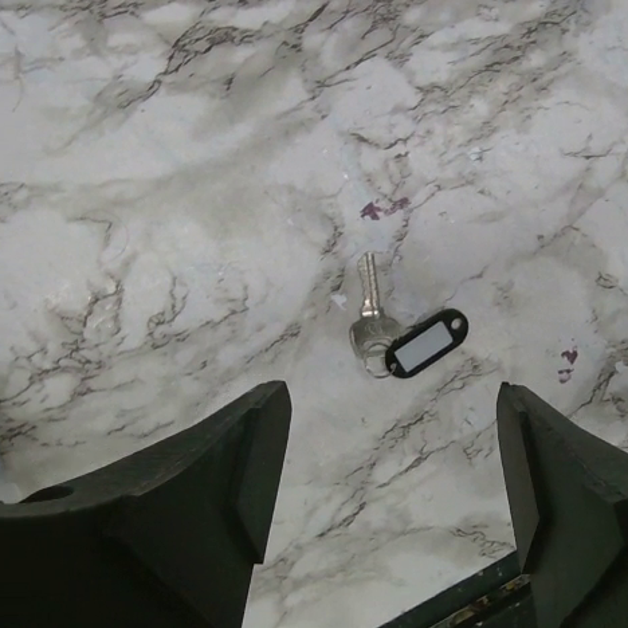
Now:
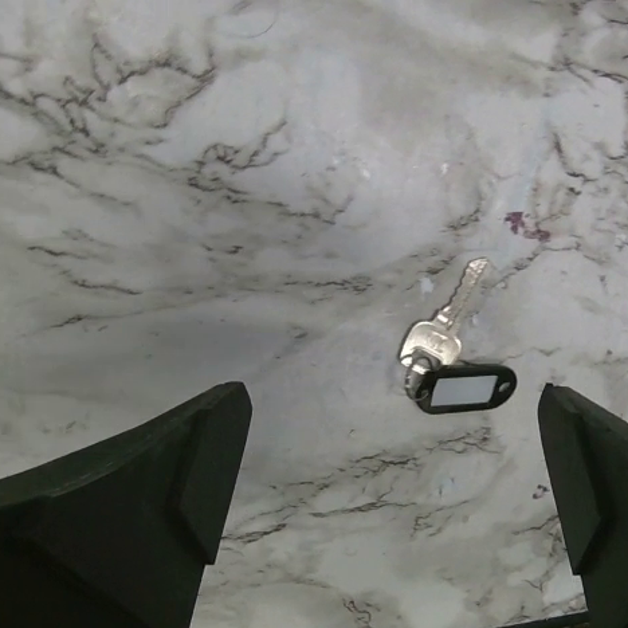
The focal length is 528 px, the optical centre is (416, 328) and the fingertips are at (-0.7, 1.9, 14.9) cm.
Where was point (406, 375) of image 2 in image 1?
[371, 363]
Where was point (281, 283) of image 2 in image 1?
[244, 364]
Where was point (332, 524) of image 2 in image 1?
[398, 486]
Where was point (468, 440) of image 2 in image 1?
[462, 375]
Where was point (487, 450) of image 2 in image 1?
[485, 372]
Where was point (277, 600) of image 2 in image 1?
[399, 552]
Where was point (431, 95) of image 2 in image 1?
[245, 189]
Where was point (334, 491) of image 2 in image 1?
[383, 464]
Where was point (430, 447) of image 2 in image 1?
[433, 398]
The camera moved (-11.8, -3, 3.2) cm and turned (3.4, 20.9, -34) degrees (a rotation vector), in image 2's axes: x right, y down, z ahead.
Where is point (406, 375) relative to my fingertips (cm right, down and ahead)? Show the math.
Same point in image 1: (371, 363)
Lens distortion: small
With the camera's turn undone = (371, 363) rotated by (-3.4, -20.9, 34) degrees = (149, 303)
Parallax in x = 149 - 406 = -257 px
Pixels from centre = 149 - 416 = -267 px
Depth = (focal length * move right - pixels from centre * move ahead) / parallax = (528 * (-11.8) - (-267) * 3.2) / (-257) = (-6230.4 - (-854.4)) / (-257) = -5376 / (-257) = 20.9 cm
Right of the camera = (x - centre x) * depth / focal length = (406 - 416) * 20.9 / 528 = -0.4 cm
Down from the camera = (y - centre y) * depth / focal length = (375 - 328) * 20.9 / 528 = 1.9 cm
From the fingertips = (right, down, depth) - fingertips = (-0.4, 1.9, 20.9) - (-0.7, 1.9, 14.9) = (0.3, 0.0, 6.0) cm
Would closing now pinch that exact spot? no
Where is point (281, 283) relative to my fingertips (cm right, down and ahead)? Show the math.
Same point in image 1: (244, 364)
Lens distortion: small
With the camera's turn undone = (244, 364) rotated by (-3.4, -20.9, 34) degrees = (4, 216)
Parallax in x = 4 - 281 = -277 px
Pixels from centre = 4 - 416 = -412 px
Depth = (focal length * move right - pixels from centre * move ahead) / parallax = (528 * (-11.8) - (-412) * 3.2) / (-277) = (-6230.4 - (-1318.4)) / (-277) = -4912 / (-277) = 17.7 cm
Right of the camera = (x - centre x) * depth / focal length = (281 - 416) * 17.7 / 528 = -4.5 cm
Down from the camera = (y - centre y) * depth / focal length = (283 - 328) * 17.7 / 528 = -1.5 cm
From the fingertips = (right, down, depth) - fingertips = (-4.5, -1.5, 17.7) - (-0.7, 1.9, 14.9) = (-3.8, -3.4, 2.8) cm
Would closing now pinch that exact spot? no
